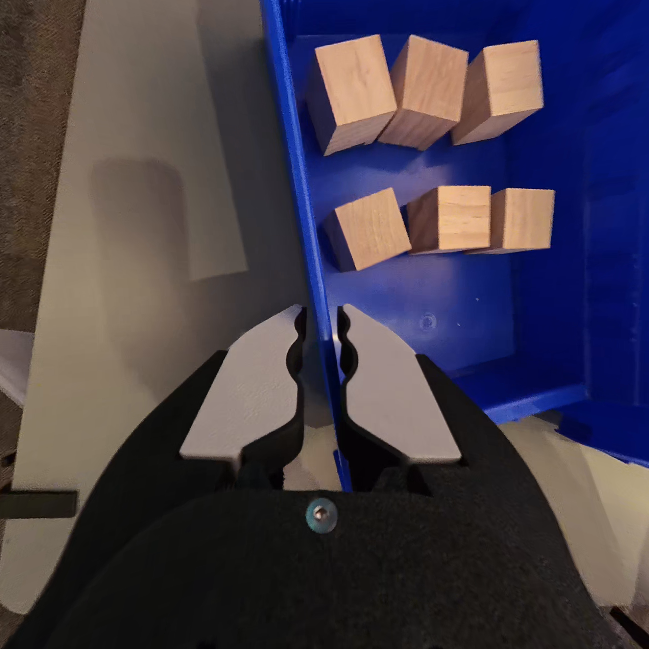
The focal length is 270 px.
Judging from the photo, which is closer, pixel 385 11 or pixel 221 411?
pixel 221 411

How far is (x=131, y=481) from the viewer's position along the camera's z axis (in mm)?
57

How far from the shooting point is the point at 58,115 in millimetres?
732

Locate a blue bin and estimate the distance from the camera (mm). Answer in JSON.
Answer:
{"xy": [298, 175], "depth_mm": 102}

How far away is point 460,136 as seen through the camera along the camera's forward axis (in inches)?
7.79

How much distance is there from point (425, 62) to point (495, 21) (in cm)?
9.8

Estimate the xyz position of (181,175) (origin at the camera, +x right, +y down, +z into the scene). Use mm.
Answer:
(-94, -98, 179)

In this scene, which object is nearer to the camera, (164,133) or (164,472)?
(164,472)

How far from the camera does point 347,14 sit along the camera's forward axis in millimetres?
169

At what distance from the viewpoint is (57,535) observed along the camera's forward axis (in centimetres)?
19.5

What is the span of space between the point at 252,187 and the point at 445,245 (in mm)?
136

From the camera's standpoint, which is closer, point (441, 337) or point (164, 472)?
point (164, 472)

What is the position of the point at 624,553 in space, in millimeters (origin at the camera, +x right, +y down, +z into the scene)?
(362, 277, 329)

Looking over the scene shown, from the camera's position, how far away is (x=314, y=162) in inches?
7.53

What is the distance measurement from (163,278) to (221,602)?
0.19 m

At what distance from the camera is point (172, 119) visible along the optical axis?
6.83 inches

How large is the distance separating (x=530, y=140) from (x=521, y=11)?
8.2 cm

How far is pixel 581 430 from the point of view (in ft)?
0.72
